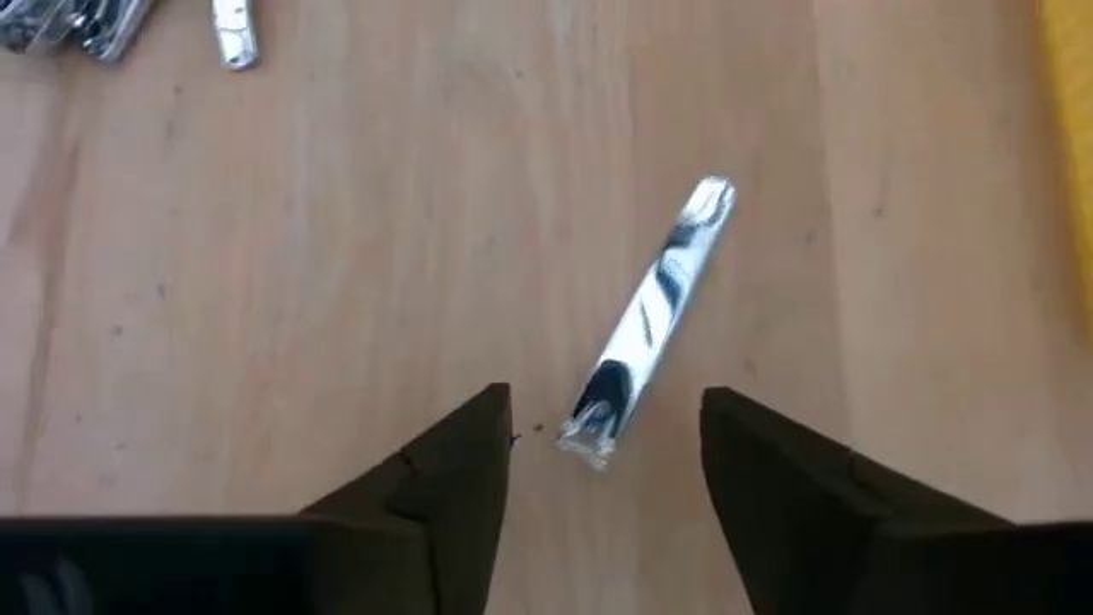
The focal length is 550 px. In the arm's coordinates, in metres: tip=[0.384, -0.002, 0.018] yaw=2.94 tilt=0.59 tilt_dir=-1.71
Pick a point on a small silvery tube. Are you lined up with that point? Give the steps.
Small silvery tube: at (658, 308)
Where the gripper would land: (598, 408)
Gap right in the picture ≈ 0.015 m
Gap up in the picture ≈ 0.023 m
Picture right, in the arm's axes = (cos(yaw), sin(yaw)) = (cos(2.94), sin(2.94)) = (-0.980, 0.200)
Picture up, in the arm's axes = (-sin(yaw), cos(yaw)) = (-0.200, -0.980)
Move = gap right * picture right + gap up * picture up = 0.015 * (-0.980, 0.200) + 0.023 * (-0.200, -0.980) = (-0.019, -0.020) m
Target = tip + move = (0.384, -0.002) + (-0.019, -0.020) = (0.365, -0.022) m
Length of the move = sqrt((-0.019)^2 + (-0.020)^2) = 0.028 m
Lined up (within 0.02 m)? 0.028 >= 0.02, so no
